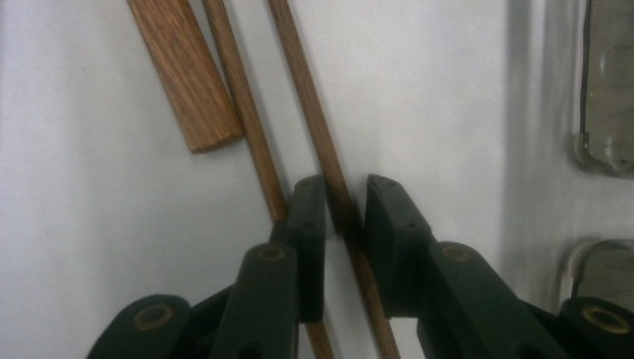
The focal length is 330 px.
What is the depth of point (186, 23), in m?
0.09
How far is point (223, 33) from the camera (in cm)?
9.9
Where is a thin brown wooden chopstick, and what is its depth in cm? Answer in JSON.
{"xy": [238, 91], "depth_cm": 10.1}
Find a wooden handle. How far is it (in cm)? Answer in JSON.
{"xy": [166, 20], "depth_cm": 8.9}
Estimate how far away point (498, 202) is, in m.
0.11
